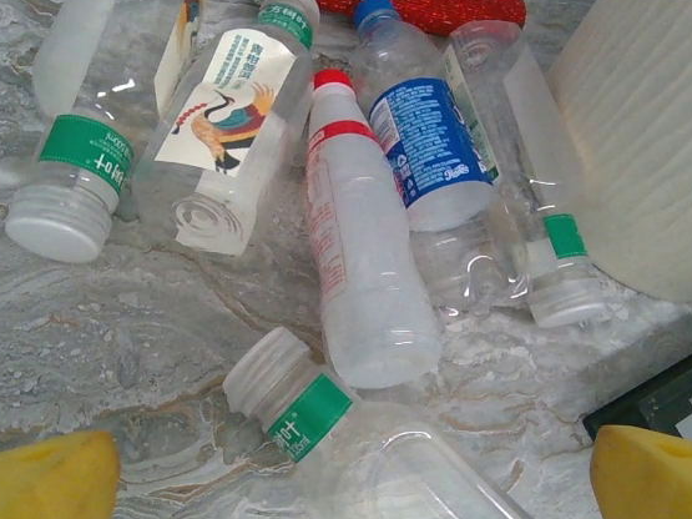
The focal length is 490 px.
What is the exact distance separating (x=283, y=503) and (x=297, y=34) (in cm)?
26.8

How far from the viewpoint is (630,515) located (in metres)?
0.08

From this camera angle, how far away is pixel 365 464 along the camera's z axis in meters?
0.19

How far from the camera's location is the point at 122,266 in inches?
9.98

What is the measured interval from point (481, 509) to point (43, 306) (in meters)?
0.22

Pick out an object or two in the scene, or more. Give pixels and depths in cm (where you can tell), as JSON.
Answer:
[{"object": "blue-capped bottle", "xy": [420, 141], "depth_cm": 28.2}, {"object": "crane-label bottle", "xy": [233, 122], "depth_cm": 23.7}, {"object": "red-capped whitish bottle", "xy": [358, 286], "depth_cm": 22.8}, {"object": "clear green-banded bottle", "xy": [352, 447]}]

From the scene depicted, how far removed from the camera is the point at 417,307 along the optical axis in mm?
224

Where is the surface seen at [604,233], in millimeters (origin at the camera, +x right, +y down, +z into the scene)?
(172, -17, 325)

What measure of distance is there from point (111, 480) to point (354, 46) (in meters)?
0.36

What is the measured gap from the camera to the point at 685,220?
0.28m

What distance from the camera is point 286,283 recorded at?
274 millimetres

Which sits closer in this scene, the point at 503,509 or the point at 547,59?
the point at 503,509

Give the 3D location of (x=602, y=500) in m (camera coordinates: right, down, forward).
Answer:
(0.048, 0.045, 0.089)

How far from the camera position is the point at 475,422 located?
0.27 meters

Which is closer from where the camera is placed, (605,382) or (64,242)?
(64,242)

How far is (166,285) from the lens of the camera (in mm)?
255

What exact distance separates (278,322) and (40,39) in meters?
0.23
